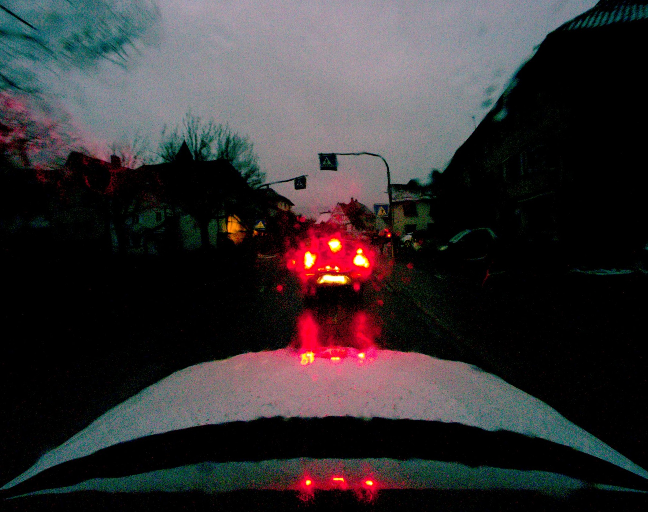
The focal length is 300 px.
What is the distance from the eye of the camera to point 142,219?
30.8m

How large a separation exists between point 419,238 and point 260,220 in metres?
13.3

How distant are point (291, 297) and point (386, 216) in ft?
35.5

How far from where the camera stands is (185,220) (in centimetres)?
2989

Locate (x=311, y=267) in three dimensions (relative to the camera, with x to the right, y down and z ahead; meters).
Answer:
(-0.29, 0.28, 7.39)

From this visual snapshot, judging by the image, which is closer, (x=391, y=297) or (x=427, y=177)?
(x=391, y=297)

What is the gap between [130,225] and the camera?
31.0 metres

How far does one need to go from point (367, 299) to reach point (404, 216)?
35.8m

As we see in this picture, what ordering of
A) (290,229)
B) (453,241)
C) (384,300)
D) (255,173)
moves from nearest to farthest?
(384,300) → (453,241) → (255,173) → (290,229)

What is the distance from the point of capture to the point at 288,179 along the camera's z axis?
24.4 m

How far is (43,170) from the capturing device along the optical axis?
12.6m

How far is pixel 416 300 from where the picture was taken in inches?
268

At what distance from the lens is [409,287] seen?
8.38m

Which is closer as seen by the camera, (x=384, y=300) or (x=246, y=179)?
(x=384, y=300)

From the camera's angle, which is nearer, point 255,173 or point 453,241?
point 453,241

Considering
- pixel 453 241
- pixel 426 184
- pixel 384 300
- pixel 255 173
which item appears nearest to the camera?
pixel 384 300

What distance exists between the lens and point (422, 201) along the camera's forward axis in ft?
131

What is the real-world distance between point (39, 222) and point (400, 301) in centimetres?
5821

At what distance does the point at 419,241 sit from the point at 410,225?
67.7 ft

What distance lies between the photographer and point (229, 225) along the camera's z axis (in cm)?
3115

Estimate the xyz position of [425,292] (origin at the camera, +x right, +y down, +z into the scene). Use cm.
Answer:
(260, 90, 765)

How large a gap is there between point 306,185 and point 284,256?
6003 millimetres

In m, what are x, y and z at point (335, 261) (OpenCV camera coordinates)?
(0.29, 0.13, 7.39)
